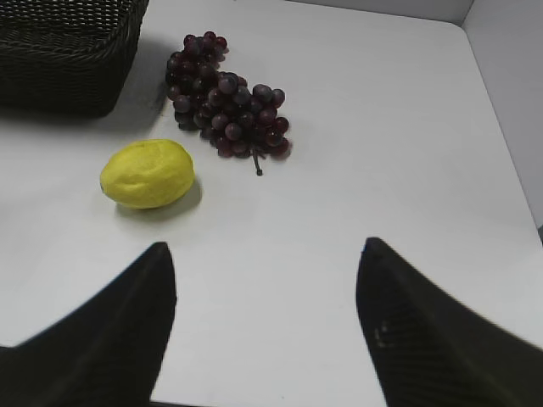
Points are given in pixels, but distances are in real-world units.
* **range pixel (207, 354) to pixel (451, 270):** 23.3 centimetres
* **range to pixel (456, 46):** 63.1 centimetres
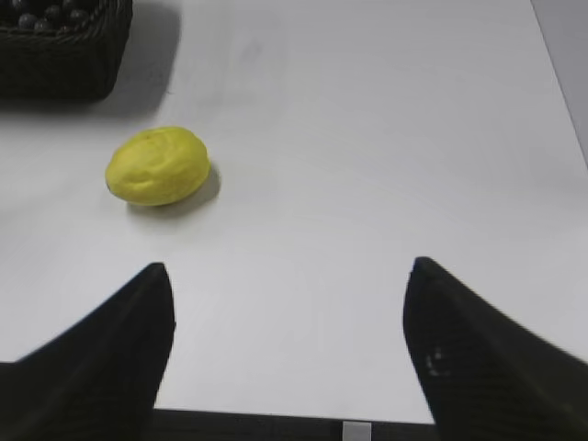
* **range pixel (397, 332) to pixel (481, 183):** 16.6 centimetres
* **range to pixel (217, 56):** 49.0 centimetres
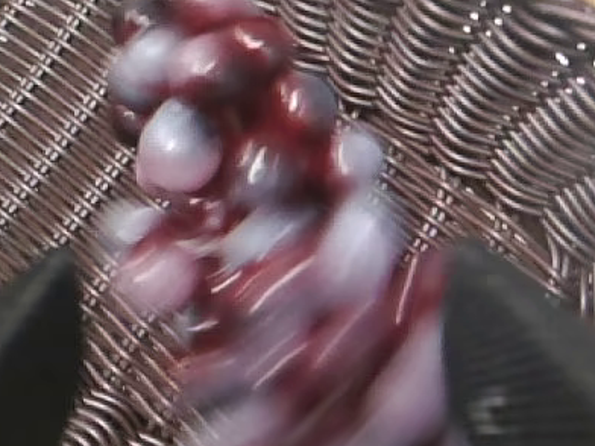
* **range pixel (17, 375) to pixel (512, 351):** 5.4 centimetres
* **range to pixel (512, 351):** 8.6 centimetres
